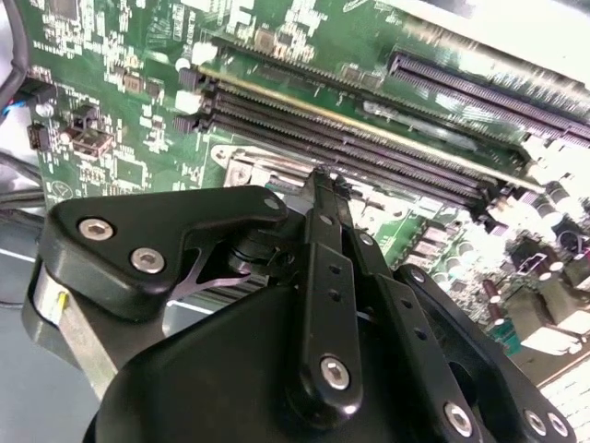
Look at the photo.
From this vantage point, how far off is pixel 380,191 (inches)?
That's 7.1 in.

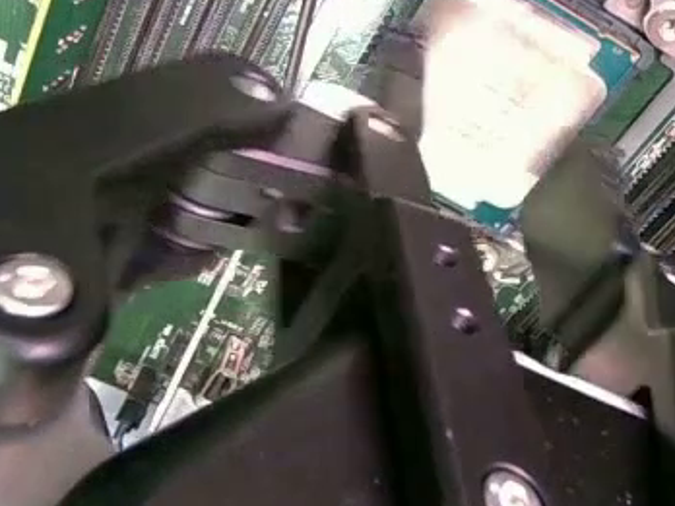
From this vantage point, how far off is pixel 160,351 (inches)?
That's 9.2 in.

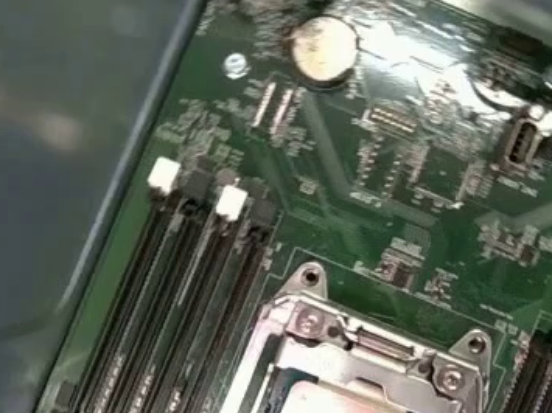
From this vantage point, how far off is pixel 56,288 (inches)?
That's 7.0 in.

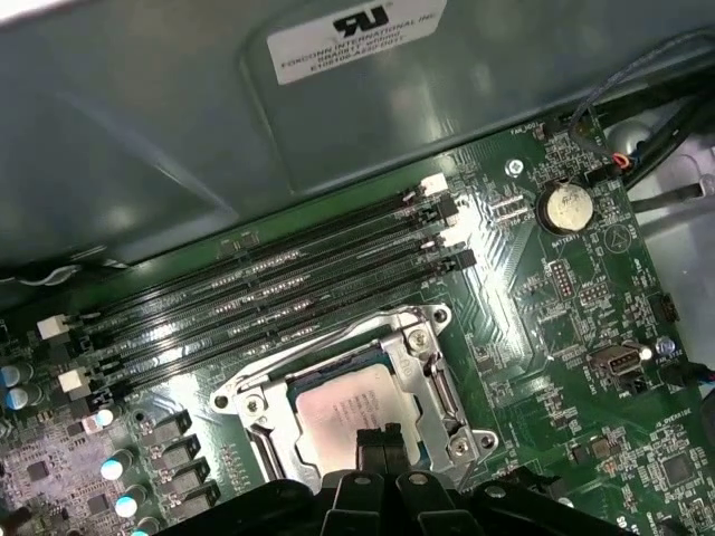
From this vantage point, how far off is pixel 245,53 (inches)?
That's 2.6 in.

